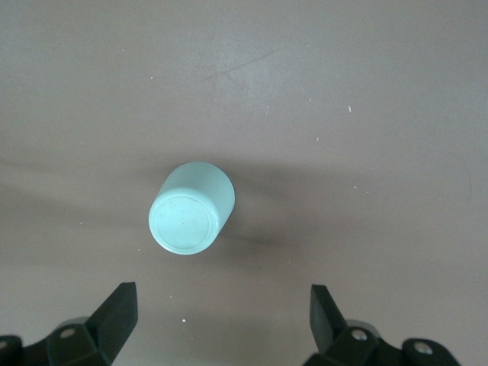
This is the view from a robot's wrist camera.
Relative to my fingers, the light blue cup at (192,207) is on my left.
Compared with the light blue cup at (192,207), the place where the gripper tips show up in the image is lower.
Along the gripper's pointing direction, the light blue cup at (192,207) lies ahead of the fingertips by 68 mm.
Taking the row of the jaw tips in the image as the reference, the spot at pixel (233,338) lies below it.
